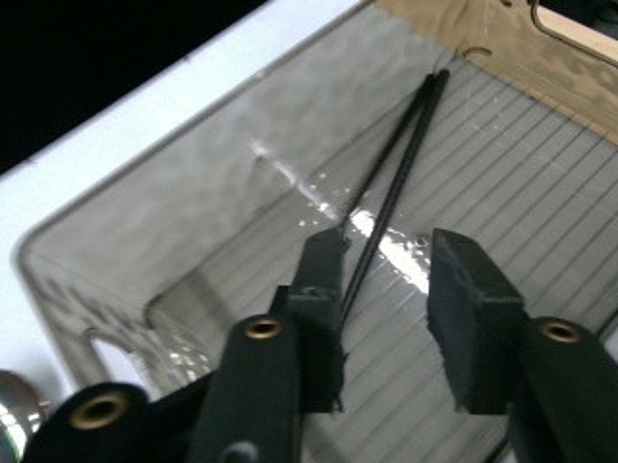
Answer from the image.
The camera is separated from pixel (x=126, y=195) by seventeen centimetres.
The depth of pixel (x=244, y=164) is twenty centimetres.
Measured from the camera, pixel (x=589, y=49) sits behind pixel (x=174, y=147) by three centimetres.
